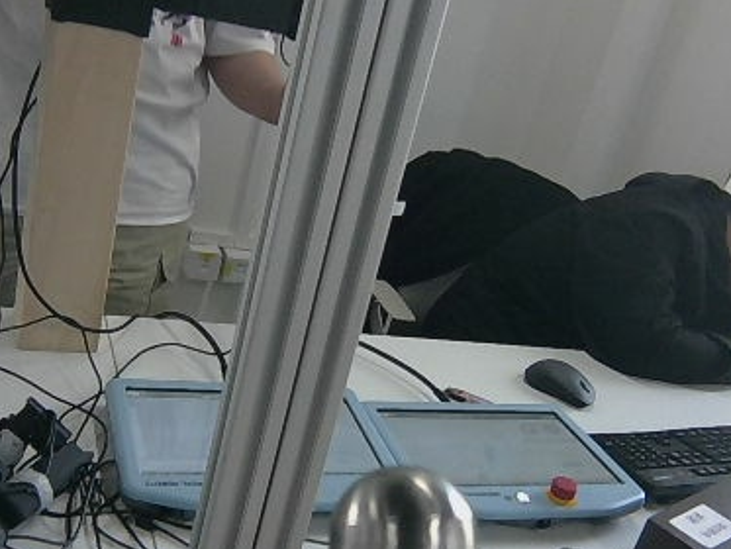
**I'd like the distance from the camera to the spot at pixel <410, 379>. Roughly is fine. Answer in a sentence.**
The distance from the camera to the spot at pixel <410, 379> is 125 cm.

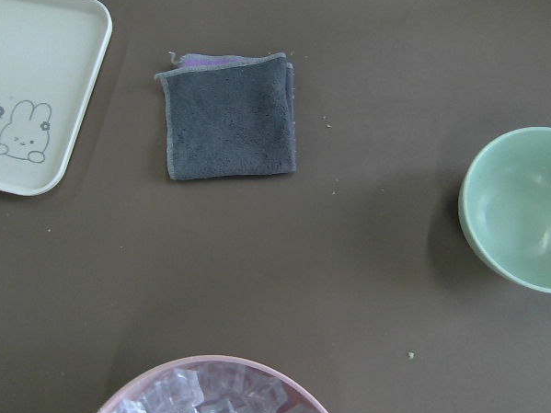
**I'd like the distance from the camera to the spot at pixel <469, 239>. Roughly is fine. Answer in a sentence.**
The distance from the camera to the spot at pixel <469, 239> is 35 cm.

